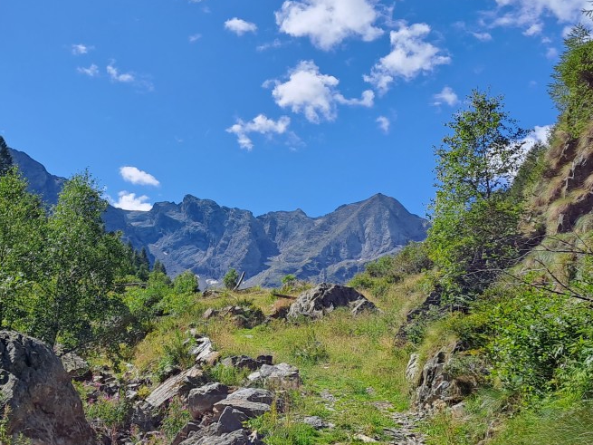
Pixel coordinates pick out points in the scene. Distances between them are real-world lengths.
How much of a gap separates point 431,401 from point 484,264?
7226mm

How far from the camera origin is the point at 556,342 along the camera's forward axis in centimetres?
967

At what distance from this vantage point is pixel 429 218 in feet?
73.7

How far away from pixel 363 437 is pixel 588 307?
654 centimetres

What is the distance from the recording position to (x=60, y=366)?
1216 centimetres

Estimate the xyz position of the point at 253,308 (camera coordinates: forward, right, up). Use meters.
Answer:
(36.76, -3.17, -5.87)

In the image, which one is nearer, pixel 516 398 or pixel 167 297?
pixel 516 398

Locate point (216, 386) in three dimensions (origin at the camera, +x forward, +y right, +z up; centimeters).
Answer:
(1528, -236, -468)

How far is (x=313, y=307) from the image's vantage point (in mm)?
33922

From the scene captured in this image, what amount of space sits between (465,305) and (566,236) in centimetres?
378

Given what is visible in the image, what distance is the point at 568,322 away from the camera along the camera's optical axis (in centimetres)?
955

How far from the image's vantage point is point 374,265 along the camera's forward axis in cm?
5829

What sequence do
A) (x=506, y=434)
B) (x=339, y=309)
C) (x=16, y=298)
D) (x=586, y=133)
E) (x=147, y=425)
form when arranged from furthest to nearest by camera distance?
(x=339, y=309)
(x=586, y=133)
(x=16, y=298)
(x=147, y=425)
(x=506, y=434)

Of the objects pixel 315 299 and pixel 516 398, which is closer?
pixel 516 398

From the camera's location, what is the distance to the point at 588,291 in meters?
9.03

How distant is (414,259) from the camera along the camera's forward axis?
4936cm

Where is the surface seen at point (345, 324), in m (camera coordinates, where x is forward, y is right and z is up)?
(29.01, 2.38, -5.32)

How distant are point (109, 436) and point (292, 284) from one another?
3579 centimetres

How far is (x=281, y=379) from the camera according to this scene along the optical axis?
57.7 ft

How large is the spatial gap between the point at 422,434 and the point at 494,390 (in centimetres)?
237

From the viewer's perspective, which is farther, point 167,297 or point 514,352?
point 167,297

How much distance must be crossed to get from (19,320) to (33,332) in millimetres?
955

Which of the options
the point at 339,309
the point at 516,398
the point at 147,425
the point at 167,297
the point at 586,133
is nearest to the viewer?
the point at 516,398
